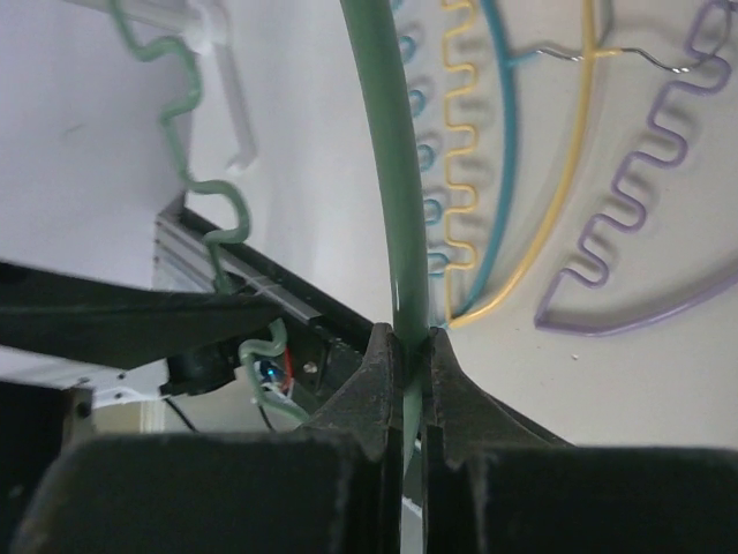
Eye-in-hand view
Measured from the camera, the closer of point (29, 388) and point (452, 281) is point (29, 388).
Between point (29, 388) and point (125, 94), the distance is 63 centimetres.
distance from point (19, 87) to point (55, 53) is roughly 6 centimetres
The z-distance from the camera to point (105, 126) is 71 centimetres.
Point (690, 384) lies at roughly 32 centimetres from the camera.
